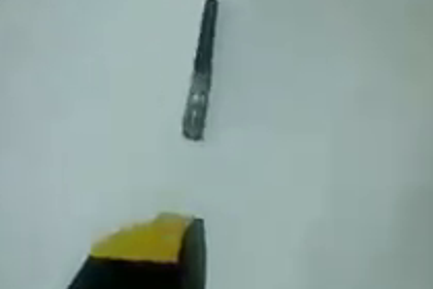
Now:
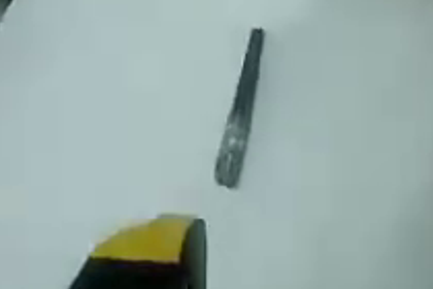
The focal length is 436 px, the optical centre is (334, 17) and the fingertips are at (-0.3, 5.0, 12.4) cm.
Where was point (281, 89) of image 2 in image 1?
[233, 49]
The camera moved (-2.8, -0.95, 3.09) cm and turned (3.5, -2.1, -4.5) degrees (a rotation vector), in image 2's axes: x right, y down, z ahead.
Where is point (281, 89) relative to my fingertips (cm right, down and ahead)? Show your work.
Same point in image 1: (233, 49)
Lens distortion: small
Corrected for the turn = (233, 49) rotated by (-3.5, 2.1, 4.5) degrees = (246, 68)
Disparity in x = 246 - 281 = -35 px
Pixels from centre = 246 - 334 = -88 px
Depth = (focal length * move right - pixels from centre * move ahead) / disparity = (436 * (-2.8) - (-88) * 3.09) / (-35) = (-1220.8 - (-271.92)) / (-35) = -948.88 / (-35) = 27.1 cm
Right of the camera ≈ -3.4 cm
Down from the camera ≈ 4.6 cm
Offset = (right, down, depth) - fingertips = (-3.4, 4.6, 27.1) - (-0.3, 5.0, 12.4) = (-3.1, -0.4, 14.7) cm
Between the fingers? no
